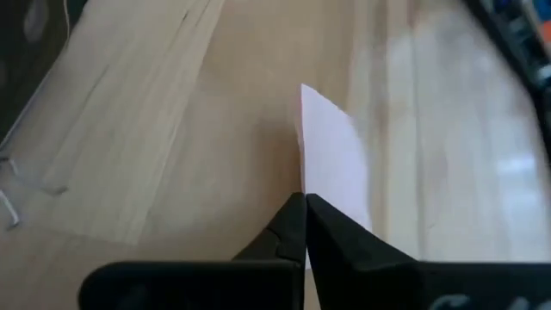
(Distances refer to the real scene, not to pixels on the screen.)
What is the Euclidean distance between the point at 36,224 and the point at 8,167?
Between the point at 36,224 and the point at 8,167, the distance is 0.7in.
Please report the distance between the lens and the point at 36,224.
The depth of the point at 36,224 is 2.9in.
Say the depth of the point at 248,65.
The point at 248,65 lies at roughly 5.2in from the camera.
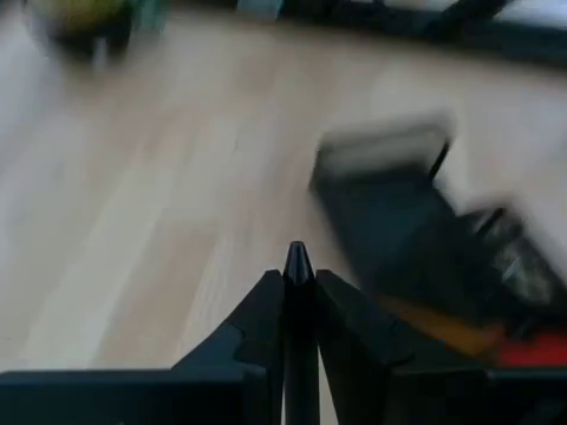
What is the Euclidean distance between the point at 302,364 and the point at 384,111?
Between the point at 302,364 and the point at 384,111, the distance is 12.4in.
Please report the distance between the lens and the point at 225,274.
The depth of the point at 225,274 is 10.4in.
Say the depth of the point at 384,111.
The point at 384,111 lies at roughly 14.6in from the camera.
